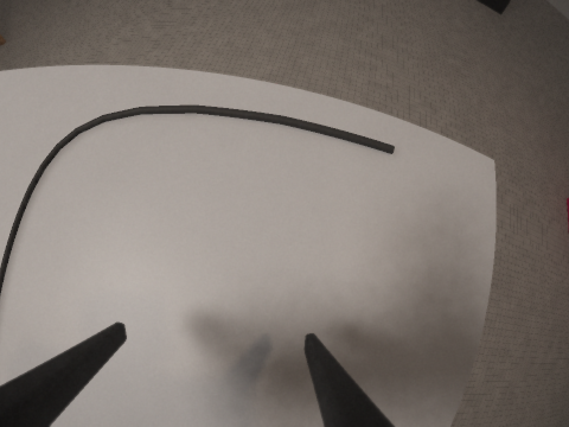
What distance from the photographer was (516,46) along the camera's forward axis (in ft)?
4.115

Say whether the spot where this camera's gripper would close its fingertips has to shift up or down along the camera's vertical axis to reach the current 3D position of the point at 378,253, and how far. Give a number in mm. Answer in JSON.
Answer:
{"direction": "up", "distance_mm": 29}

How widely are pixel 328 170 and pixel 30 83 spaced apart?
1.002 ft

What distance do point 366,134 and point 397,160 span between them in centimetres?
2.6

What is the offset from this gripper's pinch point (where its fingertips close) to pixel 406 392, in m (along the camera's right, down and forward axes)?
(0.103, 0.053, 0.031)

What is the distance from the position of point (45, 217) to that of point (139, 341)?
112 millimetres

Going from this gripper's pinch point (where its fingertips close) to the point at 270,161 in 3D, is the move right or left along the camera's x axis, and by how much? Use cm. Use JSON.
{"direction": "right", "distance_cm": 2.1}

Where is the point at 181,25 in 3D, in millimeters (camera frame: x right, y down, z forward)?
(-471, -920, 1066)

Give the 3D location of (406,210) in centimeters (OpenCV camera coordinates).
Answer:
(7.4, -0.2, 15.8)

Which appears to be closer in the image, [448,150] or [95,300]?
[95,300]

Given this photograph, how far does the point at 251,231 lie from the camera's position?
0.150 meters

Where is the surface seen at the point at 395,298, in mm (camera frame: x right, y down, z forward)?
(64, 48, 145)

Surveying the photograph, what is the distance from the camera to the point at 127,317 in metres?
0.133

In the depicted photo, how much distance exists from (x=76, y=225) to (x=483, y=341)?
1170 millimetres

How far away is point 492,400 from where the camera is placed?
70.6cm

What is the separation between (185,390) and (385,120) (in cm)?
20.9

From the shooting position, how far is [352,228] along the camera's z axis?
0.154 metres

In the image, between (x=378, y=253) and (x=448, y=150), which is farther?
(x=448, y=150)

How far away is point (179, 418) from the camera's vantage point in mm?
120

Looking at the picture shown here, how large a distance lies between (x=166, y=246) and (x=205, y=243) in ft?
0.076

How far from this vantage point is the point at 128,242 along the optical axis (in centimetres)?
14.4

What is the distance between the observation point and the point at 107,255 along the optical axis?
0.141m

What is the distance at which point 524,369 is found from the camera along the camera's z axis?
2.419 ft

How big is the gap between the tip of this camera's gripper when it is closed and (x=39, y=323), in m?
0.140
